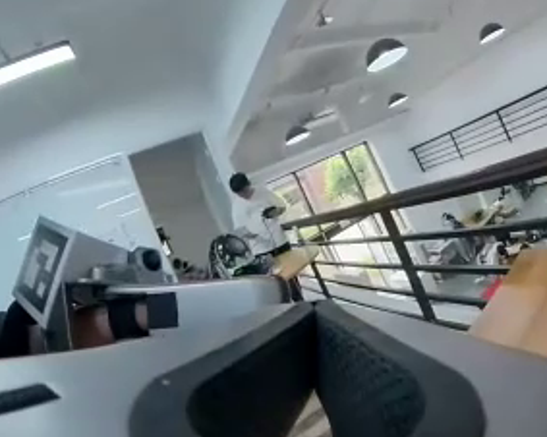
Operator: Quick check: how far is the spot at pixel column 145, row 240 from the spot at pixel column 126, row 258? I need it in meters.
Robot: 3.100 m
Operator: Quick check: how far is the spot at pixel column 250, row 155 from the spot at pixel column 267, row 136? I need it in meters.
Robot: 0.579 m
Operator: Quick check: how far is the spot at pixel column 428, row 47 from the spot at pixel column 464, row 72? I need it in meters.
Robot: 1.124 m
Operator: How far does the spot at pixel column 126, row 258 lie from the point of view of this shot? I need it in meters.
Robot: 0.221 m
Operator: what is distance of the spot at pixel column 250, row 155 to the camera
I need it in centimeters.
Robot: 601.8 cm
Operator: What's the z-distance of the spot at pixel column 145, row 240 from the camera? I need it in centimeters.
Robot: 305.8 cm
